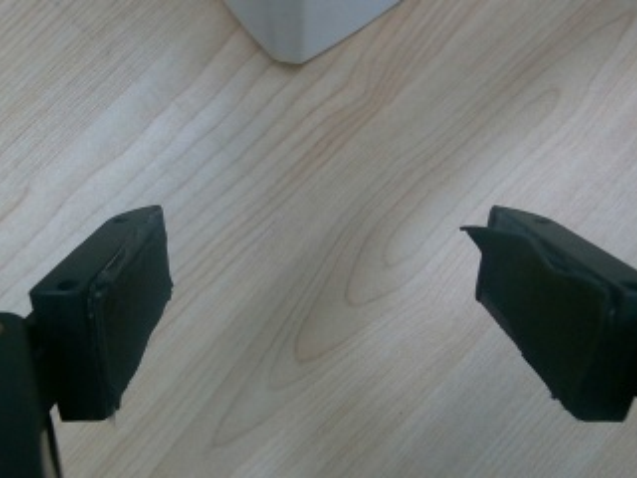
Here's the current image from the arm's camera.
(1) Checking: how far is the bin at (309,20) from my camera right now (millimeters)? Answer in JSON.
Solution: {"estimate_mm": 152}
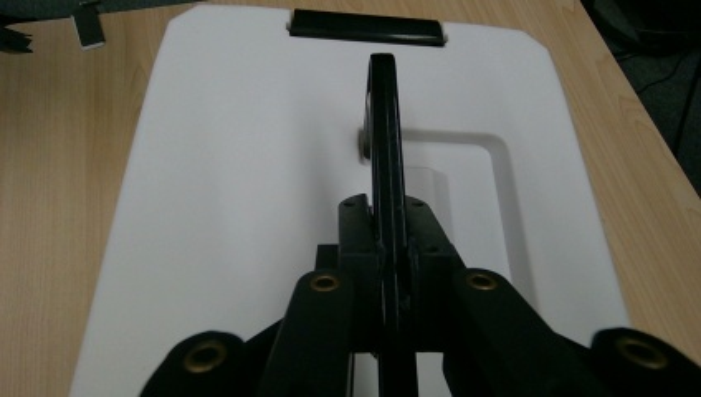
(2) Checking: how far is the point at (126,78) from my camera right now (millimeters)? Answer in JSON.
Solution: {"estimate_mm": 332}
